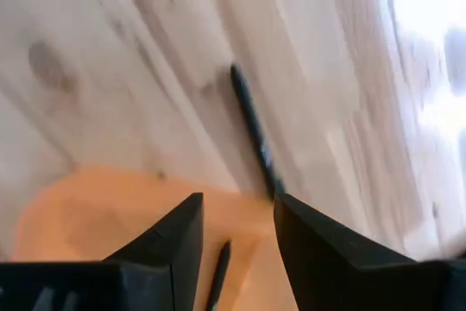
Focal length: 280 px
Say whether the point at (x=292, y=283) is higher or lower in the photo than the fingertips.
lower
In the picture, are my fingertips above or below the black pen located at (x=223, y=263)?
above
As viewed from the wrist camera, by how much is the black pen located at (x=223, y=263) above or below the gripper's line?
122 mm down
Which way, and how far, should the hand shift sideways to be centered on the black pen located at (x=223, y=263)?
3 mm to the left
